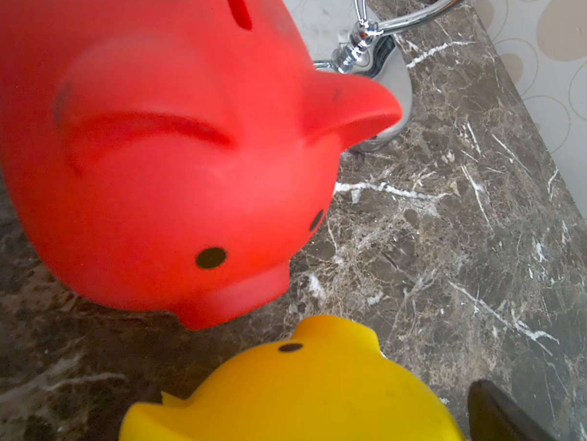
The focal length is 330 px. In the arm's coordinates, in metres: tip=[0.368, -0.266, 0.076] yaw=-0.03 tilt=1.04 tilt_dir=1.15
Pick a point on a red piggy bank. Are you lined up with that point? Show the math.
Red piggy bank: pixel (139, 177)
Going straight down, the gripper lands at: (230, 394)
Offset right in the picture ≈ -0.057 m
Offset up in the picture ≈ 0.039 m
Picture right, in the arm's axes = (cos(yaw), sin(yaw)) = (cos(-0.03), sin(-0.03)) = (1.000, -0.030)
Picture up, in the arm's axes = (-sin(yaw), cos(yaw)) = (0.030, 1.000)
Move = offset right × picture right + offset up × picture up = -0.057 × (1.000, -0.030) + 0.039 × (0.030, 1.000) = (-0.056, 0.041) m
New position = tip + move = (0.368, -0.266) + (-0.056, 0.041) = (0.312, -0.225) m
Length of the move = √((-0.056)² + 0.041²) = 0.069 m
Lined up (within 0.02 m)? 0.069 ≥ 0.02, so no
